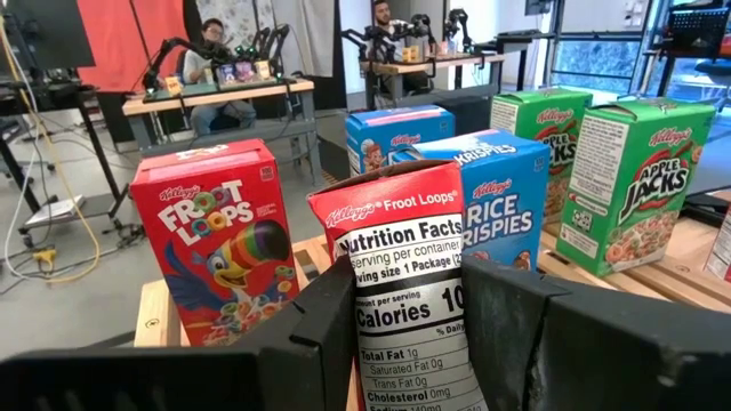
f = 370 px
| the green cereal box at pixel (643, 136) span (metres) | 0.128 |
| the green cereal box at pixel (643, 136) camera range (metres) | 0.231 |
